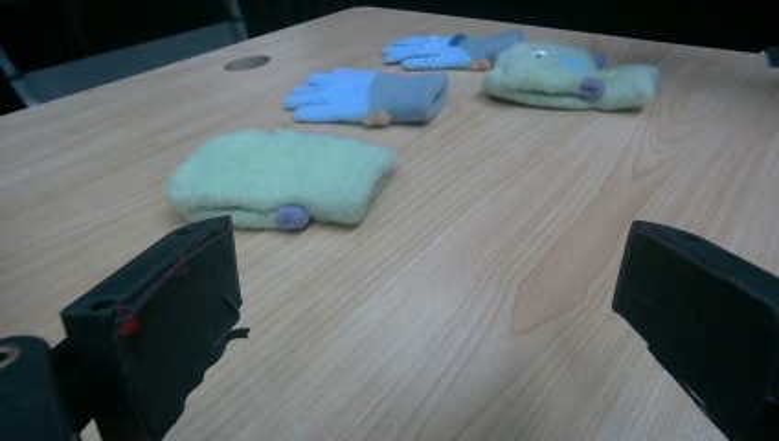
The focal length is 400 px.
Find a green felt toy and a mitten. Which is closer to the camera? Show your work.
Green felt toy: pixel (282, 179), depth ≈ 20.6 cm
Mitten: pixel (372, 98), depth ≈ 29.3 cm
Comparison: 20.6 < 29.3
Closer: green felt toy
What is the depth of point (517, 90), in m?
0.28
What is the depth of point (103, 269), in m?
0.19
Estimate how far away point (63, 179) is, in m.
0.26
